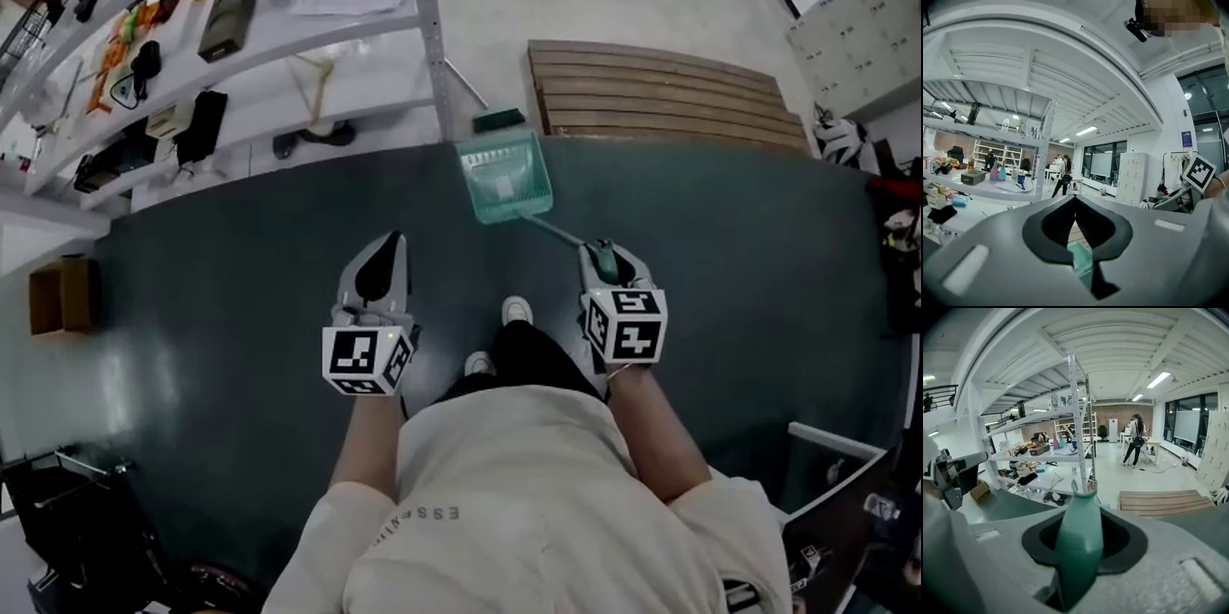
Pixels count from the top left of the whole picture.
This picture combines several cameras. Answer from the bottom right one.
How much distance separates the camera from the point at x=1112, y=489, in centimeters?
Around 173.9 cm.
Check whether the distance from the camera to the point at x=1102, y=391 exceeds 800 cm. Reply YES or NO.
NO.
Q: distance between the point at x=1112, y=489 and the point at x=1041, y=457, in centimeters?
Around 152.1 cm.
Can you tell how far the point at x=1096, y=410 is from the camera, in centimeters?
Around 501.6 cm.
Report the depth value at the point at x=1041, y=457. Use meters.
Around 0.914 m.
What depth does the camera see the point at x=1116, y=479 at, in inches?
Around 79.8 in.
